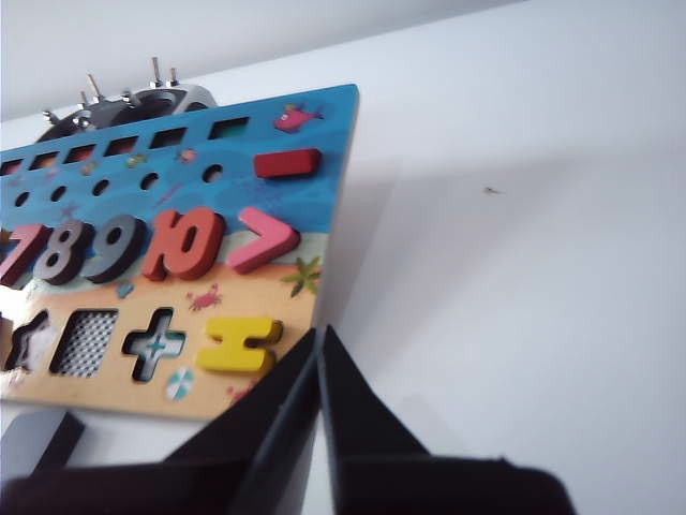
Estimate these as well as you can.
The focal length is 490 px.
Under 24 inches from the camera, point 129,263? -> Yes.
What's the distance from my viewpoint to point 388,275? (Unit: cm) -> 24.1 centimetres.
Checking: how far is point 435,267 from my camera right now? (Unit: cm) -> 23.6 centimetres.
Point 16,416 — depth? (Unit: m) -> 0.223 metres.
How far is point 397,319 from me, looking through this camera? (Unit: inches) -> 8.6 inches.
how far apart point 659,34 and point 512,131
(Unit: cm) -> 14.4 centimetres.
